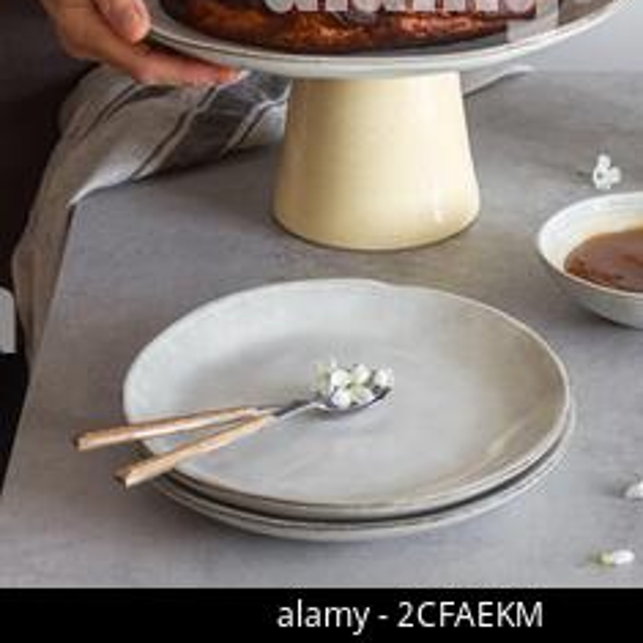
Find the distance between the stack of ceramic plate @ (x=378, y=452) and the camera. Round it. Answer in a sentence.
The stack of ceramic plate @ (x=378, y=452) is at a depth of 1.7 m.

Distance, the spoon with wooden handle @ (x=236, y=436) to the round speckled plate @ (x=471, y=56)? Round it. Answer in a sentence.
In the real scene, the spoon with wooden handle @ (x=236, y=436) and the round speckled plate @ (x=471, y=56) are separated by 0.3 m, point to point.

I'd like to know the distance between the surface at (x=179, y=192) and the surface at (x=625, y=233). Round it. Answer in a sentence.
The vector from the surface at (x=179, y=192) to the surface at (x=625, y=233) has a length of 0.3 m.

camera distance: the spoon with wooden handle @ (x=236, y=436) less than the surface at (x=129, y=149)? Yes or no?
Yes.

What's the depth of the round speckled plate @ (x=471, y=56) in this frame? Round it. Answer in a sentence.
The estimated depth of the round speckled plate @ (x=471, y=56) from the camera is 1.8 m.

